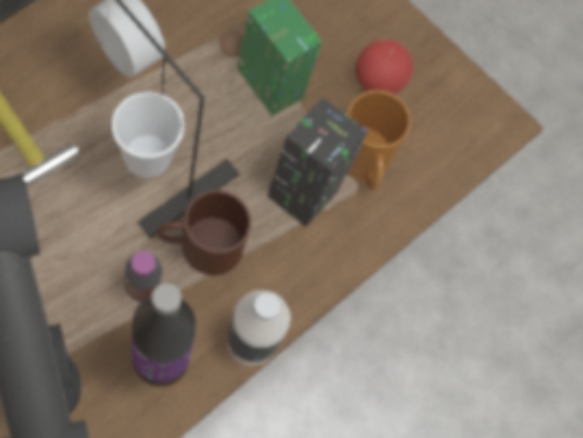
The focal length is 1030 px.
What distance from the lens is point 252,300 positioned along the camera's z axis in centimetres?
125.9

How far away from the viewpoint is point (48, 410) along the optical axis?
0.907 metres

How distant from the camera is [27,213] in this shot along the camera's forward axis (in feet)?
2.882

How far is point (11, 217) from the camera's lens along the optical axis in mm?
875

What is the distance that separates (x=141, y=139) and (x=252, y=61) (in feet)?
0.724

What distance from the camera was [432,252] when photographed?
216.0 centimetres

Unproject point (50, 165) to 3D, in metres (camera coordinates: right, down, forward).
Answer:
(-0.336, -0.074, 1.406)

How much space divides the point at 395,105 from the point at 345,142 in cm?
17.7

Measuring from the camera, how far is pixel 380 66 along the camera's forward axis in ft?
4.853

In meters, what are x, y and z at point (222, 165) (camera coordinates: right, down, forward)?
(-0.099, -0.075, 1.456)

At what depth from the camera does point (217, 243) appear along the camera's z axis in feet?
4.668

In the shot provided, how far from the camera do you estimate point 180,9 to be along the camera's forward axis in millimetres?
1550

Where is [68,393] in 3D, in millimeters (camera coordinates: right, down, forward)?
(-286, 225, 1290)

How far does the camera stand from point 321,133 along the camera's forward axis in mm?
1280
